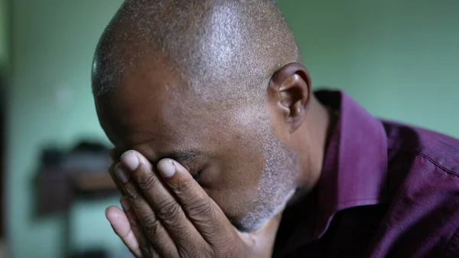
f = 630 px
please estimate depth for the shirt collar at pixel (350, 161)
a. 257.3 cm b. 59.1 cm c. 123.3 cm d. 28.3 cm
b. 59.1 cm
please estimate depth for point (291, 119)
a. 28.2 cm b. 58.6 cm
b. 58.6 cm
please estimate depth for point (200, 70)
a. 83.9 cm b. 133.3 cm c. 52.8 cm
c. 52.8 cm
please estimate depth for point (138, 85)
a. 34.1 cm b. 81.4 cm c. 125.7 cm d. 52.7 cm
d. 52.7 cm
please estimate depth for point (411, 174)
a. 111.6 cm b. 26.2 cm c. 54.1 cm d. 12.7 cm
c. 54.1 cm
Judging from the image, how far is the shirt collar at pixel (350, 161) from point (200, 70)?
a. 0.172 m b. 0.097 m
a. 0.172 m
